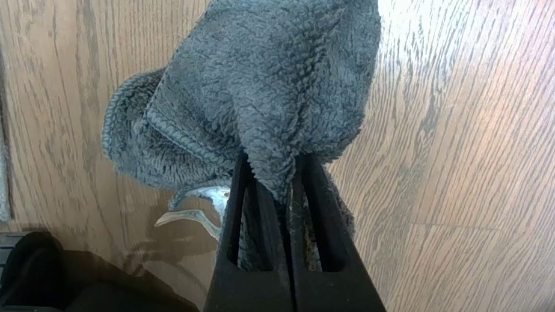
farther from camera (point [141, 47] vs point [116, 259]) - point [116, 259]
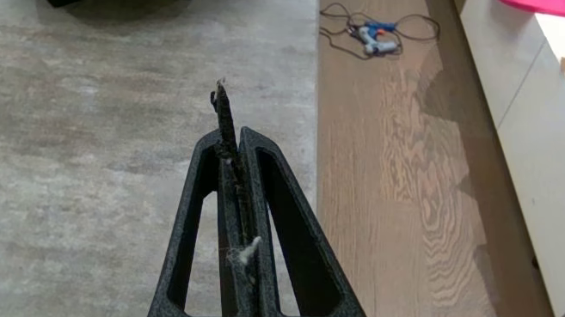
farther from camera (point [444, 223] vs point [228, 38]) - point [228, 38]
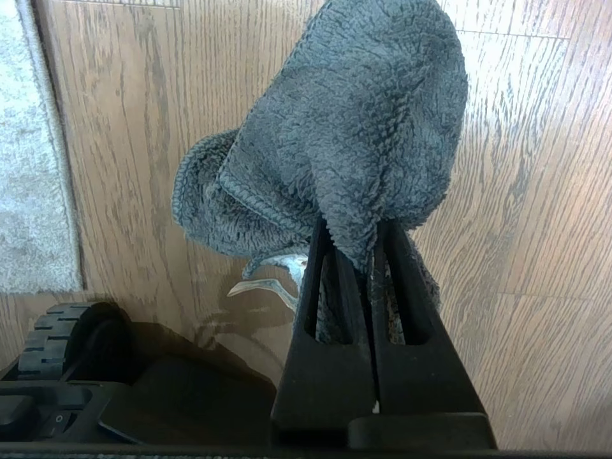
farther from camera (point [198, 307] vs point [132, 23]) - point [198, 307]
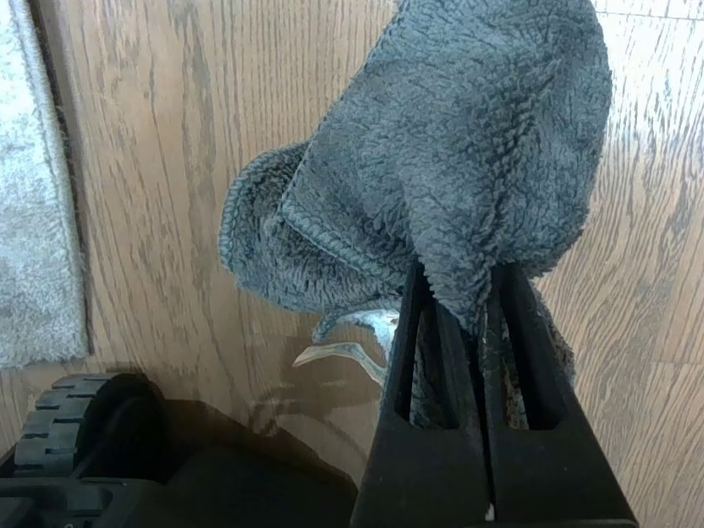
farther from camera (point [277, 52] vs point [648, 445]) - point [648, 445]
